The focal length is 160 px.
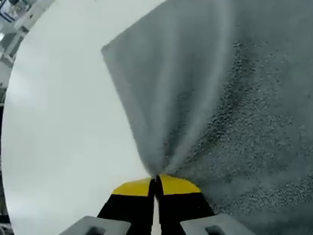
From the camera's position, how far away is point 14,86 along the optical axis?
41.4cm

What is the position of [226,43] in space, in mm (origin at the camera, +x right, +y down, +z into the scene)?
(64, -67, 129)

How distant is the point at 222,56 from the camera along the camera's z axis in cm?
12.8

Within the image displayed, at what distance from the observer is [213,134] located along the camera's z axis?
0.120 meters

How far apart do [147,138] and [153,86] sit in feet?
0.164

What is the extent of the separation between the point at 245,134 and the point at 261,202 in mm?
55

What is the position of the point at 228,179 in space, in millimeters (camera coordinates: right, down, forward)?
(53, 47, 107)

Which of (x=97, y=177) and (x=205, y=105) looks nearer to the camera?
(x=205, y=105)

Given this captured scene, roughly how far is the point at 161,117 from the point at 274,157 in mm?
101

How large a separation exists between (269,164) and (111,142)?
0.478 feet

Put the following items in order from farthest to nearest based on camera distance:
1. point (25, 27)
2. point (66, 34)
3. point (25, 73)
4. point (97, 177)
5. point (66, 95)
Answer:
point (25, 27)
point (25, 73)
point (66, 34)
point (66, 95)
point (97, 177)

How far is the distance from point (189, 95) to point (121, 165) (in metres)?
0.090

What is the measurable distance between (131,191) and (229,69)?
0.384 feet

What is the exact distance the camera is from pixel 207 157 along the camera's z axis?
119mm

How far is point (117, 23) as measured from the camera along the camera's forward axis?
0.225 meters

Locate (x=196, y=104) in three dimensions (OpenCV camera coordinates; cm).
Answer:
(3.3, -1.0, 13.2)

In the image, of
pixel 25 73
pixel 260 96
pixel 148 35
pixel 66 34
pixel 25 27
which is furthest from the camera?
pixel 25 27

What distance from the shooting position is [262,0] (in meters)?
0.123

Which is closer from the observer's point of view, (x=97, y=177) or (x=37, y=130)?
(x=97, y=177)

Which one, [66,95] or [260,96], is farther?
[66,95]

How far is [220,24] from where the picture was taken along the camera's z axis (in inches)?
5.36

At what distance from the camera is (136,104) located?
0.537ft

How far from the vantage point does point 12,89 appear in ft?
1.400
